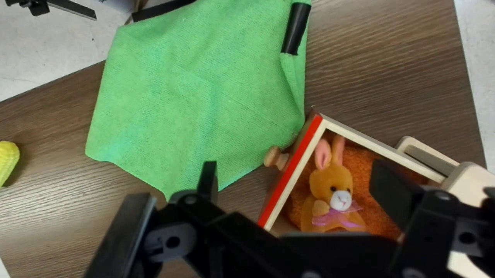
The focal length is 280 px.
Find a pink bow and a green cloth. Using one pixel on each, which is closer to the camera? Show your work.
Pink bow: at (322, 220), depth ≈ 24.3 cm
Green cloth: at (200, 102), depth ≈ 31.1 cm
Depths: 24.3 < 31.1
Closer to the camera: pink bow
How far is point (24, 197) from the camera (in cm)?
38.7
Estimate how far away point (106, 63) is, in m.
0.322
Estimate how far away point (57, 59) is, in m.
1.097
